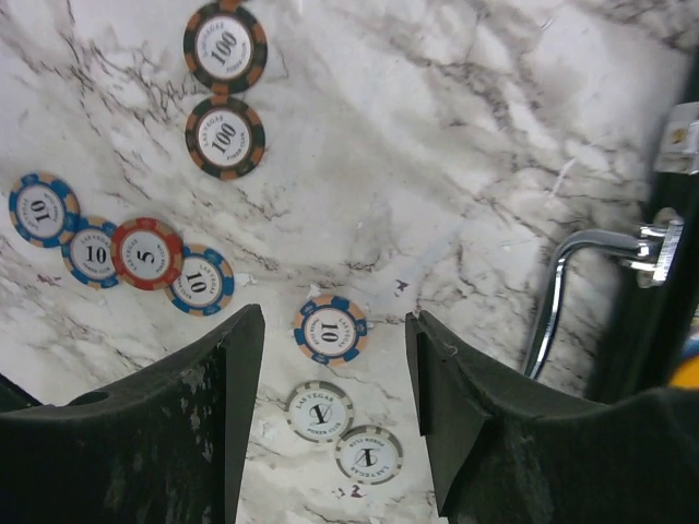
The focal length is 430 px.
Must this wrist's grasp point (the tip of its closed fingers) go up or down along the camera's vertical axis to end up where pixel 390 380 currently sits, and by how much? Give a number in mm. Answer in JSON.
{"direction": "down", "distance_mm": 45}

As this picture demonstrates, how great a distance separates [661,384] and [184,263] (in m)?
0.236

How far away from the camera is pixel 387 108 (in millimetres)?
202

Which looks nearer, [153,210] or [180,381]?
[180,381]

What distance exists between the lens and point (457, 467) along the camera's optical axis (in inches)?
3.31

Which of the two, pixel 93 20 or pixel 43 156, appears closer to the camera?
pixel 93 20

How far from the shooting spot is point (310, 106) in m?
0.205

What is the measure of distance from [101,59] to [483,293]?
0.224 m

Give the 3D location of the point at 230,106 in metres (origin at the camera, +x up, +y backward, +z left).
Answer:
(0.077, -0.206, 0.059)

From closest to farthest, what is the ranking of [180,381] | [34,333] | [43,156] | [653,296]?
[180,381], [653,296], [43,156], [34,333]

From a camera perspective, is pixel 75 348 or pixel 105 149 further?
pixel 75 348

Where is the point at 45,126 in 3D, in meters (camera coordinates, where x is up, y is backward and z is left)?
(0.072, -0.219, 0.159)

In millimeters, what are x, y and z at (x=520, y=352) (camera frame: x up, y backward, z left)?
(-47, -230, -90)

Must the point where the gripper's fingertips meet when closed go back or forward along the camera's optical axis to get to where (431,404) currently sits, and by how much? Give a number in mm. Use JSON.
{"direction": "back", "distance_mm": 38}

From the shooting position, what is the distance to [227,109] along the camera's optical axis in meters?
0.206

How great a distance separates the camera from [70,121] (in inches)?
8.54

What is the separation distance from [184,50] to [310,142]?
7.4 cm

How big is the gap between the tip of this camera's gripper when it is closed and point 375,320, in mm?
85

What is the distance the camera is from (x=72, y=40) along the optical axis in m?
0.206

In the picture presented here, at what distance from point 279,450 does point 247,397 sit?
0.493 ft

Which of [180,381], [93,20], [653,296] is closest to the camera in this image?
[180,381]

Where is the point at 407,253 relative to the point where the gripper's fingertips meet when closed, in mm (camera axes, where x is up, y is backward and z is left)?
(25, -71, -34)

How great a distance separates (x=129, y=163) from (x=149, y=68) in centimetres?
4.8

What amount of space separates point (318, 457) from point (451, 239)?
15.5 centimetres

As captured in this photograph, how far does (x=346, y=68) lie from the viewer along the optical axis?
19.9cm

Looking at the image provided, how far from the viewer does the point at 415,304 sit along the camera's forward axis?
0.227 meters

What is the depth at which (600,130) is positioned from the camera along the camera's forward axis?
19.7 cm
